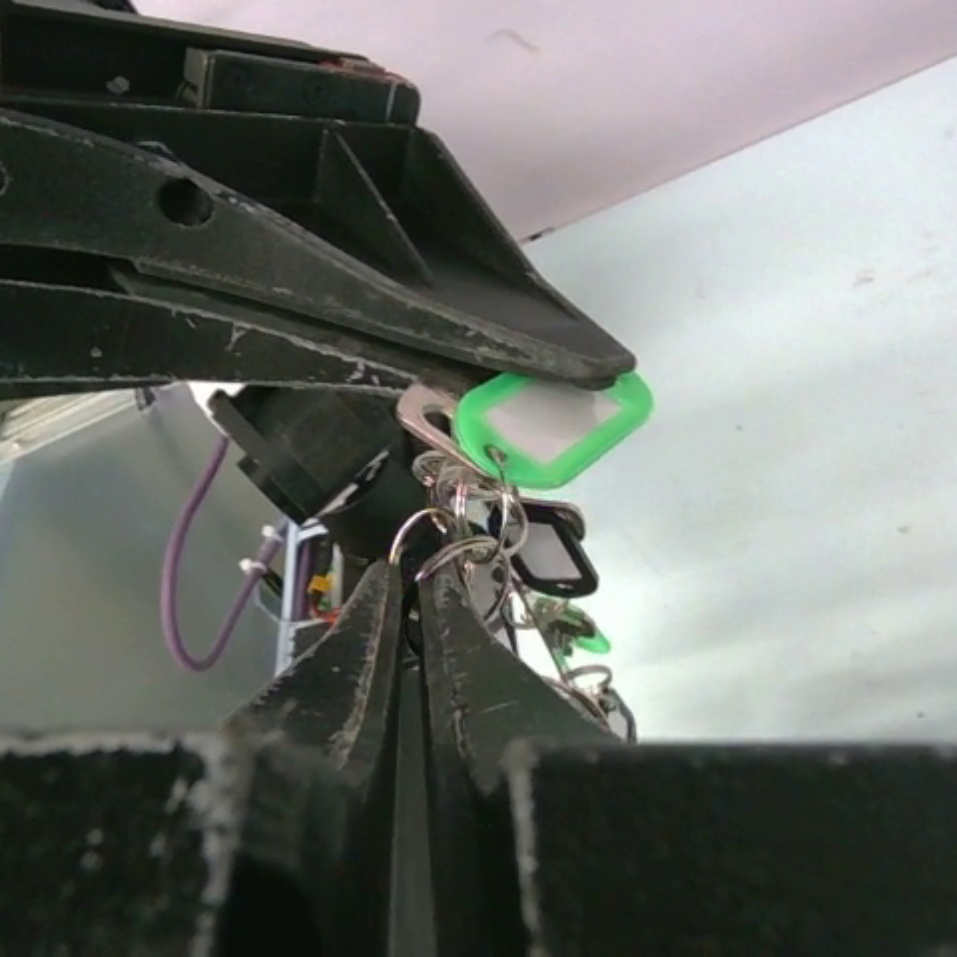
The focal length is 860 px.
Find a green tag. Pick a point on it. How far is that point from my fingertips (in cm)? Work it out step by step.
Where the fingertips would meet: pixel (412, 580), depth: about 14.9 cm
Green tag: pixel (553, 423), depth: about 14.1 cm
Forward = object depth - fingertip depth = 14.1 - 14.9 = -0.8 cm
Right of the fingertips: about 2.3 cm
Down from the fingertips: about -2.7 cm
Straight-line distance = sqrt(forward^2 + right^2 + down^2) = sqrt((-0.8)^2 + 2.3^2 + (-2.7)^2) = 3.6 cm
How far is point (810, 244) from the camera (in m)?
0.530
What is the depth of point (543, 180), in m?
0.710
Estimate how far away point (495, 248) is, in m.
0.169
